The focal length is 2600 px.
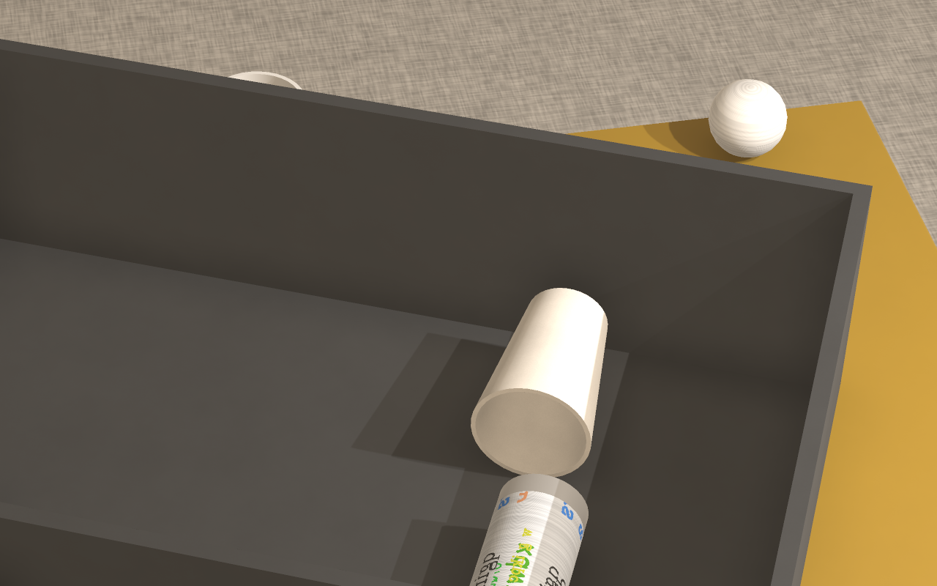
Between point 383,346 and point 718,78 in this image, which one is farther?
point 718,78

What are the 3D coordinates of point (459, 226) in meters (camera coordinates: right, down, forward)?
(-0.006, -0.043, 1.697)

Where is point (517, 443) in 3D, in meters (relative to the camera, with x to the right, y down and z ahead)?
(0.031, 0.096, 1.659)

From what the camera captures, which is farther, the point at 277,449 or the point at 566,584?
the point at 277,449

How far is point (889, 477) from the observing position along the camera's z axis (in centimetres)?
165.8

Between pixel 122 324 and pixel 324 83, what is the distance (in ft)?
4.83

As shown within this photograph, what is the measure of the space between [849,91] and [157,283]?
5.242 ft

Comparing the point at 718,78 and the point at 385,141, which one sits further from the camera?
the point at 718,78

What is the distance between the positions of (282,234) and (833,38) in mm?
1674

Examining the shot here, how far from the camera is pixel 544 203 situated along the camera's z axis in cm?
166.7

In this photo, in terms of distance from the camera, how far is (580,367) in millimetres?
1630

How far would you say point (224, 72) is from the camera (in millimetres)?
3203

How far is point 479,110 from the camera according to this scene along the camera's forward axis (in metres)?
3.16

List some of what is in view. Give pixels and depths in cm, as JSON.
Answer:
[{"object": "ball", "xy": [747, 118], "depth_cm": 185.6}]

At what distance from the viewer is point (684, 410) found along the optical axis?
5.560 feet

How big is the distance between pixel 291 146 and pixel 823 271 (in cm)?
35.2

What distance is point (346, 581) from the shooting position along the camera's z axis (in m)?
1.36

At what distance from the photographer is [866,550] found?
1.61 metres
